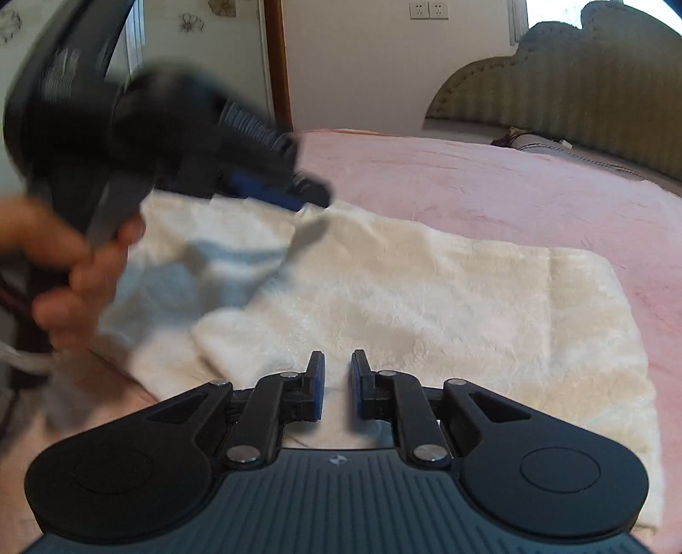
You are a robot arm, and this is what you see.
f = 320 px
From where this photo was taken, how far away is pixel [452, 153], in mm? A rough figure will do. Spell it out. Five hundred eight millimetres
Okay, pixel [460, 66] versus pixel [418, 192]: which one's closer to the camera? Pixel [418, 192]
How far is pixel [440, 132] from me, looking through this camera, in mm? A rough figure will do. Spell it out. One thousand two hundred thirty millimetres
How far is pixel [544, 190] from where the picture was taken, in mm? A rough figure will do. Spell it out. Three hundred sixty-five millimetres
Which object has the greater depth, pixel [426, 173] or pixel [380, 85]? Pixel [380, 85]
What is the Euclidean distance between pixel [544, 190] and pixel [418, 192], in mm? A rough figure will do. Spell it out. One hundred ninety-three millimetres
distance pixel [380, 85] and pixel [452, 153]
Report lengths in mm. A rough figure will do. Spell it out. Nine hundred seventy-six millimetres
